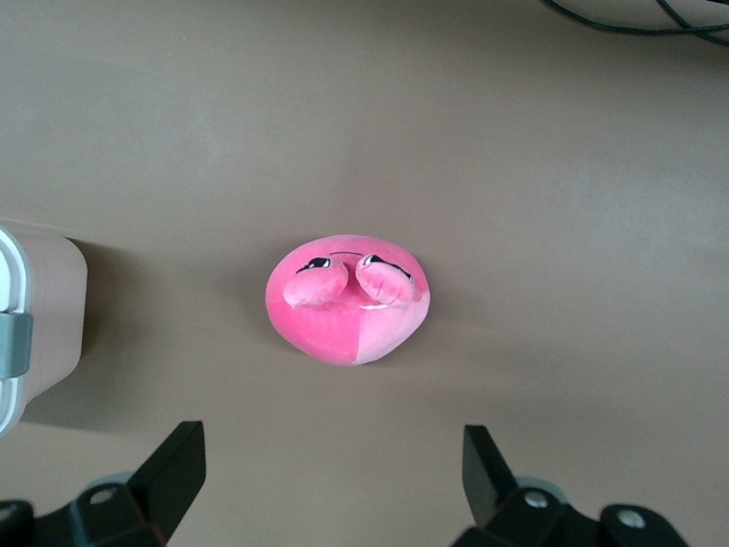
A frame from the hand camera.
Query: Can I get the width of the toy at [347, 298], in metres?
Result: About 0.183 metres, judging by the image.
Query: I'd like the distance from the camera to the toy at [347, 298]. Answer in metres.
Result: Roughly 0.414 metres.
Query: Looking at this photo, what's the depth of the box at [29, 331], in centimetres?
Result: It's about 43.6 centimetres away.
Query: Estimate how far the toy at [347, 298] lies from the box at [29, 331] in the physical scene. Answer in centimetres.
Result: 32.2 centimetres or so.
